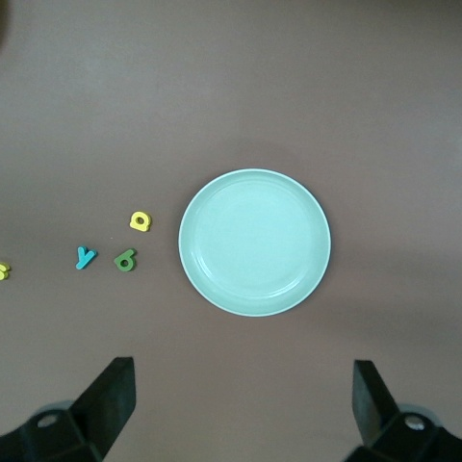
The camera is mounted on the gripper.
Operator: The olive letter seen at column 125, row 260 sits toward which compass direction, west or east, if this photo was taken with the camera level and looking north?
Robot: West
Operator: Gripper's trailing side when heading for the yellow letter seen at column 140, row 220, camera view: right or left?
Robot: Right
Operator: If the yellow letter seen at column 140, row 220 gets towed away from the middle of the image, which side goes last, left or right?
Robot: Right
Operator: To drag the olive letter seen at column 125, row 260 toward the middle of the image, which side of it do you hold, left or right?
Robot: Right
